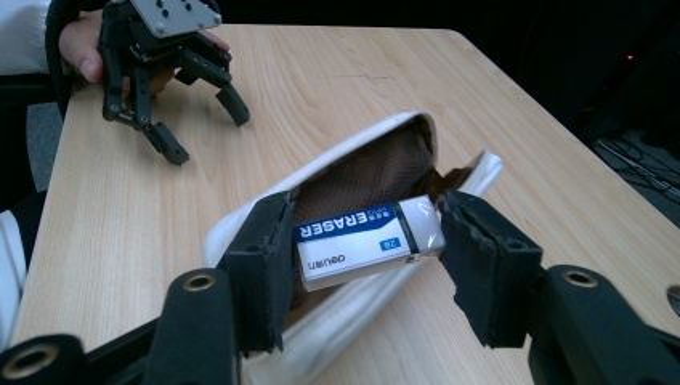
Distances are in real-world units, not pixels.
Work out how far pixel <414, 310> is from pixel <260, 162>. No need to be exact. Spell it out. twenty centimetres
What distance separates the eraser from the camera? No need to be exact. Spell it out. nine centimetres
